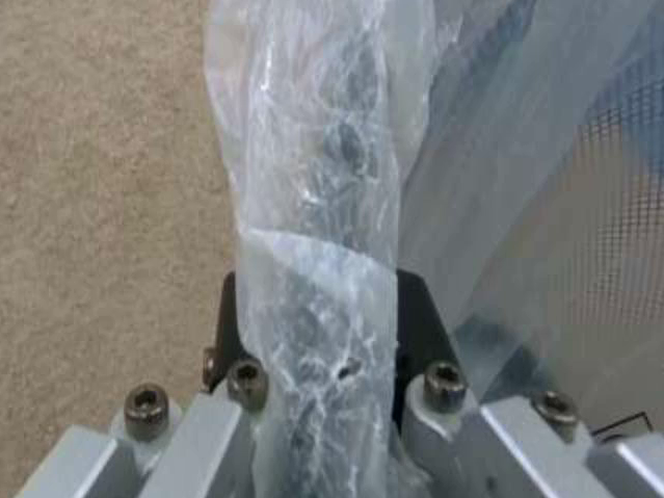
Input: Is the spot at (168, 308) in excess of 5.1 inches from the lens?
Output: Yes
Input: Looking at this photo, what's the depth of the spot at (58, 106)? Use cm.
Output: 32.2
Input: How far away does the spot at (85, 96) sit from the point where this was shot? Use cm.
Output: 32.7
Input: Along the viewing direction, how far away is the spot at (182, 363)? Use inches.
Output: 11.5
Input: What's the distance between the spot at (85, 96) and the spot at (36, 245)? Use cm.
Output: 8.3
